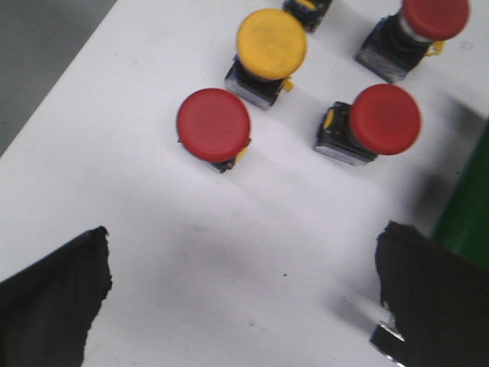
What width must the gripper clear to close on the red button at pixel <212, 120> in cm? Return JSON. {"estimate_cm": 3.7}
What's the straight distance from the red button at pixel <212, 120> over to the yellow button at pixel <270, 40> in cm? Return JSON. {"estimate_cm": 5.3}
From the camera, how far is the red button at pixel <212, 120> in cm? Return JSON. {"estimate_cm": 18.9}
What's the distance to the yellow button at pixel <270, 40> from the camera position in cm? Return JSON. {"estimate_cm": 19.7}
